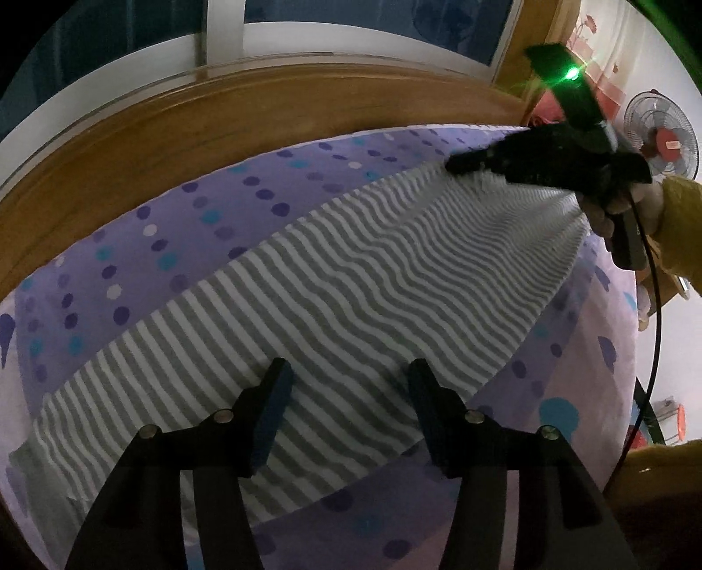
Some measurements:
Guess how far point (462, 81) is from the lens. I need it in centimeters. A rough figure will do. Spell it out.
thirty centimetres
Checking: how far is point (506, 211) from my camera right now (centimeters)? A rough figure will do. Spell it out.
twenty-two centimetres
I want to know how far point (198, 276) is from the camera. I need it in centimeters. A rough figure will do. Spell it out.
fifteen centimetres
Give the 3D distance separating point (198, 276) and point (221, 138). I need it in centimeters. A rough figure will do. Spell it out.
twelve centimetres
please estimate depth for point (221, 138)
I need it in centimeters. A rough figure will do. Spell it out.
seventeen centimetres
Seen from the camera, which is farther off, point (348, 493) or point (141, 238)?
point (141, 238)
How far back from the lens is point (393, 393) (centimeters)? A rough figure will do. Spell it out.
thirteen centimetres
